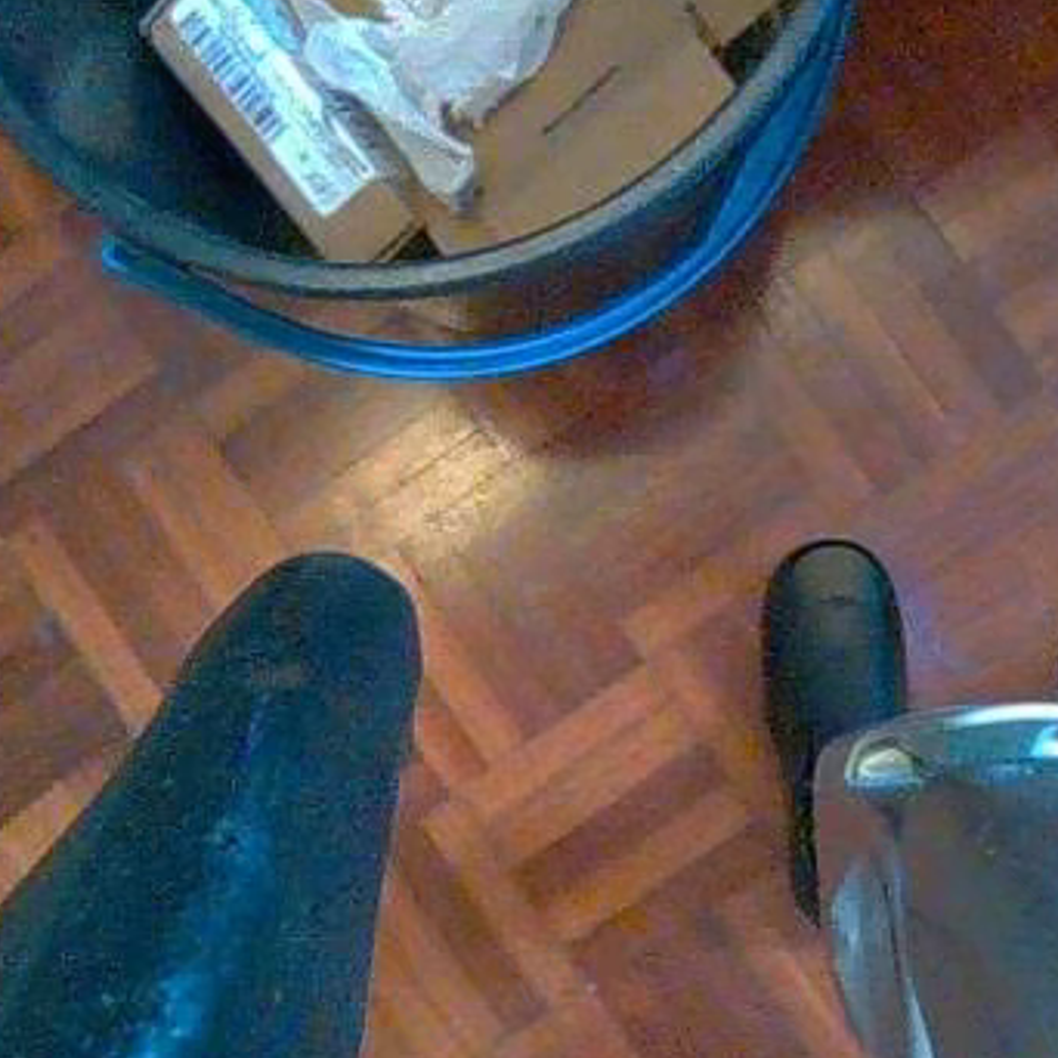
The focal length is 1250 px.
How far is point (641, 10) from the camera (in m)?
0.456
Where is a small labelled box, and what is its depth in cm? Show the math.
Position in the image: (279, 94)
Edge pixels: (240, 153), (321, 87)
Span in pixels = √((321 − 240)² + (153 − 87)²) = 104 px
Actual span ≈ 4.1 cm
Distance from the camera = focal length × actual span ÷ span in pixels = 1250 × 4.1 ÷ 104 = 49.3 cm
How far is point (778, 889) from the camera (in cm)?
63.6
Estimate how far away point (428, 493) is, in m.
0.640
